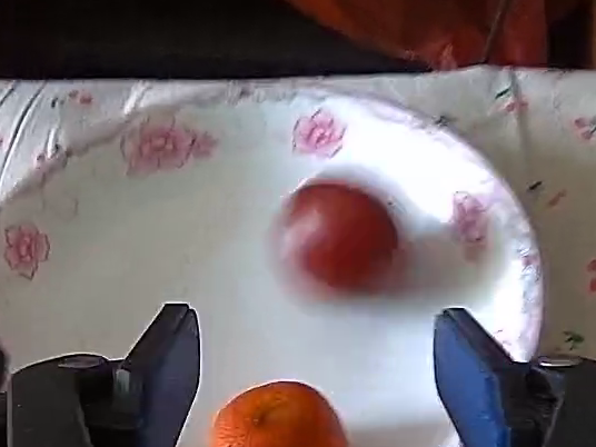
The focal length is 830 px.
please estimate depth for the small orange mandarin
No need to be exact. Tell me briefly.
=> Close to 0.19 metres.
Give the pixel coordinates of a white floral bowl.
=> 50,232
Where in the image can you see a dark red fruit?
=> 341,235
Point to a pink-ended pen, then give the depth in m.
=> This photo doesn't show any pink-ended pen.
